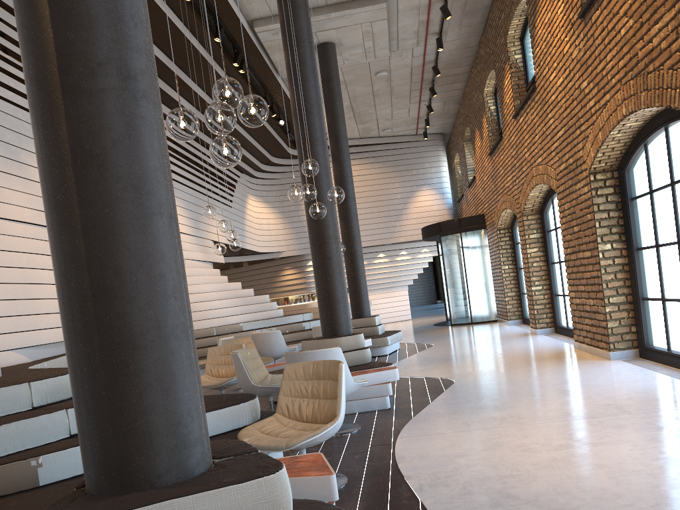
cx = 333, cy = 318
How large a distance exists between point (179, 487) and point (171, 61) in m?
10.5

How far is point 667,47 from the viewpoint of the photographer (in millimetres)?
4674

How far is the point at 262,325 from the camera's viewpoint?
12293mm

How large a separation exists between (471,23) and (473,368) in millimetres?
7539

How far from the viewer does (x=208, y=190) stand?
14.2 m

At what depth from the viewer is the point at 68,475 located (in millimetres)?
3219

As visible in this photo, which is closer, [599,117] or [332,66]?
[599,117]

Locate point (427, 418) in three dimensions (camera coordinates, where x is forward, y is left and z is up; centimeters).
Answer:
(518, -83, -89)

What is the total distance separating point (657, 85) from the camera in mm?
4904

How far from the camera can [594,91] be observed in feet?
20.8

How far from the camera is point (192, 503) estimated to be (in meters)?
1.54

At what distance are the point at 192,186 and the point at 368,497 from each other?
10722mm

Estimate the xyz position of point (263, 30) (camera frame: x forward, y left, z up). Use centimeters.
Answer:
(1031, 123, 508)

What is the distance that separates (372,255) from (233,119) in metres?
17.3

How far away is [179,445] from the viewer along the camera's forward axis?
1.68m

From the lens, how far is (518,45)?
10102 millimetres

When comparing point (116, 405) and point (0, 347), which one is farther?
point (0, 347)

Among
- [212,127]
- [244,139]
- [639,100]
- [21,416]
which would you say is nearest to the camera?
[212,127]

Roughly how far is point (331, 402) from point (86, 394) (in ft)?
7.56

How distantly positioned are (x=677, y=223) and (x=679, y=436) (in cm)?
277

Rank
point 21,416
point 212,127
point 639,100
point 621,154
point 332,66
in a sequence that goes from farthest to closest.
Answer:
point 332,66, point 621,154, point 639,100, point 21,416, point 212,127

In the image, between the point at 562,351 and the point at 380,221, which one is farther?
the point at 380,221

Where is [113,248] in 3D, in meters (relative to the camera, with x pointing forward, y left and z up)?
(1.61, 0.60, 0.19)
